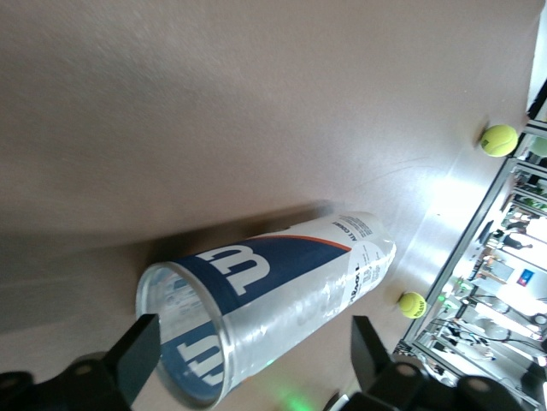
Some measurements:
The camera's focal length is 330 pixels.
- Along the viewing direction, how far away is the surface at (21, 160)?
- 11.6 cm
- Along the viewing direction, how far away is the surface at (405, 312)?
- 84.2 cm
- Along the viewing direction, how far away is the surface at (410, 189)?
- 50.1 cm
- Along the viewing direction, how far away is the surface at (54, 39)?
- 10.8 cm
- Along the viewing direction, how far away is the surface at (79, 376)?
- 10.4 cm
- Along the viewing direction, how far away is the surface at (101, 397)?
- 8.9 cm
